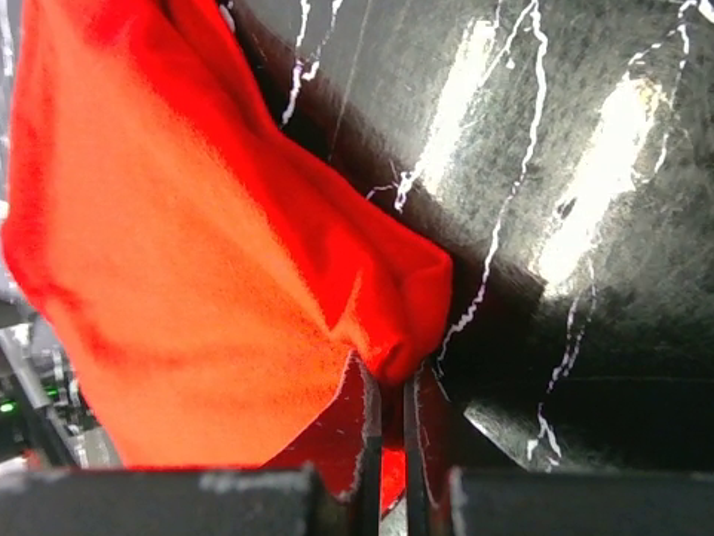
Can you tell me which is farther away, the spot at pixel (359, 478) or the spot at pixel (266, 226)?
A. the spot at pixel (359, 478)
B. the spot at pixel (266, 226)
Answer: B.
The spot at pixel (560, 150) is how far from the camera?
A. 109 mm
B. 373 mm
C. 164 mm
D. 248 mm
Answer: A.
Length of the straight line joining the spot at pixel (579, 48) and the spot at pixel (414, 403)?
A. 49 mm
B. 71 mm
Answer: B.
